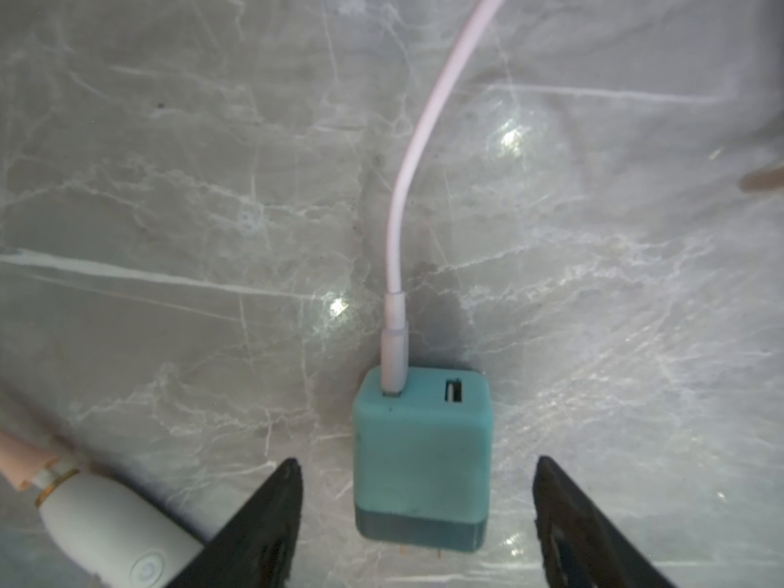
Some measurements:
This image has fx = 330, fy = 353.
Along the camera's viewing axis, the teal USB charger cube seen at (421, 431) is 93 mm out.
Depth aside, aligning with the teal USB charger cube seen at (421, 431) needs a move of 0 mm right and 12 mm up.
